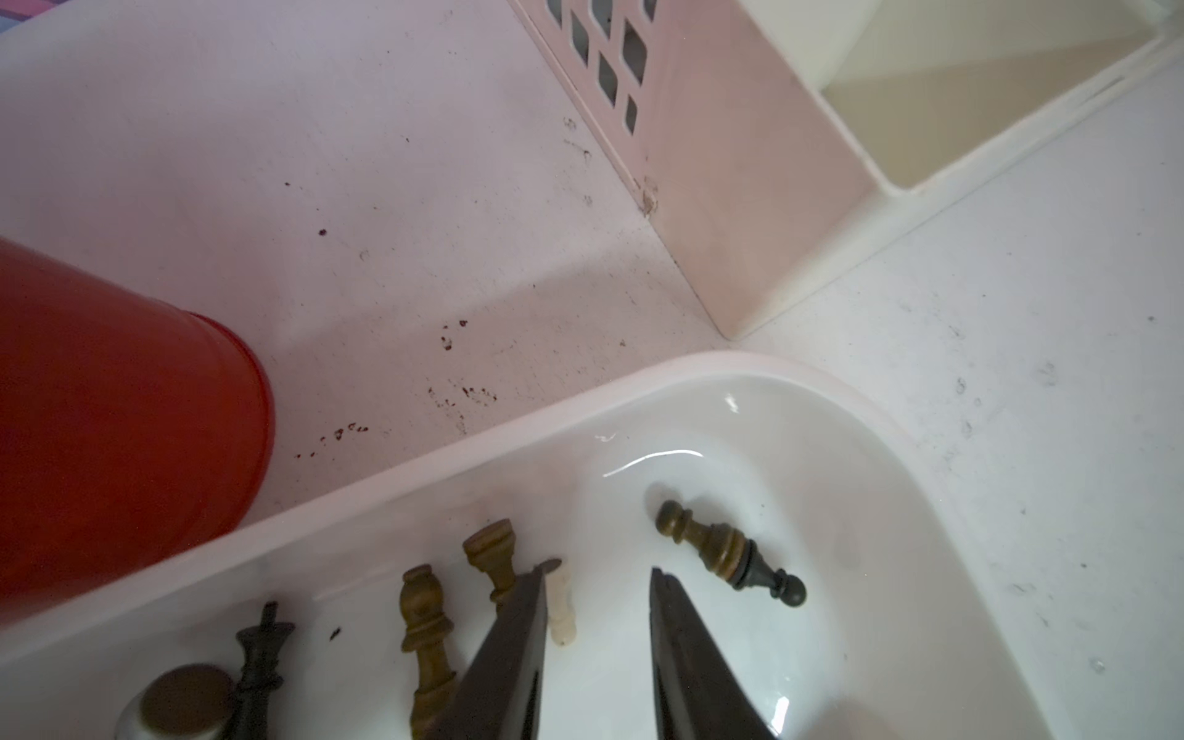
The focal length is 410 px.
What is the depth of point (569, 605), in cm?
13.6
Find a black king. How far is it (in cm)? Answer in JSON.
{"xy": [259, 654], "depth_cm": 12.1}
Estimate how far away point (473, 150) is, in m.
0.18
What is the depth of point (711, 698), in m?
0.06
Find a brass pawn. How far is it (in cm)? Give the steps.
Pixel: (724, 554)
Edge pixels: (716, 576), (745, 536)
Span in pixels = √((745 - 716)² + (576 - 536)²) = 49 px
Actual span ≈ 1.5 cm
Depth = focal length · actual span / span in pixels = 410 · 1.5 / 49 = 12.6 cm
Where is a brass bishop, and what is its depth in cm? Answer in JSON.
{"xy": [423, 628], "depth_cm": 12.4}
